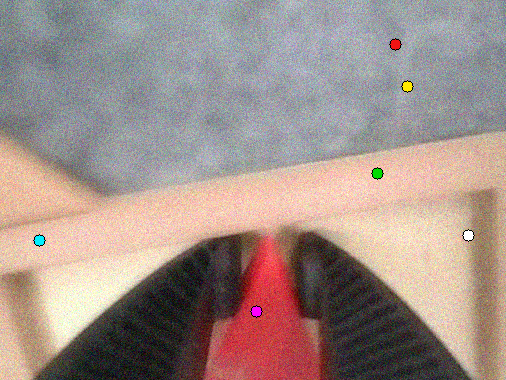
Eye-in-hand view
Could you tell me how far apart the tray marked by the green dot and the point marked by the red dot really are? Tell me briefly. 0.029 m
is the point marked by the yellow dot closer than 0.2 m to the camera Yes.
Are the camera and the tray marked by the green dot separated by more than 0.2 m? No.
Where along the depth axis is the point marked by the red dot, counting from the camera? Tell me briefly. The point marked by the red dot sits about 0.118 m away.
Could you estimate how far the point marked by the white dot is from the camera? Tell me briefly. The depth is 0.128 m.
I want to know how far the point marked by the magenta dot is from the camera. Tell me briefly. Close to 0.113 m.
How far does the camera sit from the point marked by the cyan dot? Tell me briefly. The point marked by the cyan dot sits about 0.116 m away.
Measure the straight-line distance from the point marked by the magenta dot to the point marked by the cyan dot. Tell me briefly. Straight line: 0.046 m.
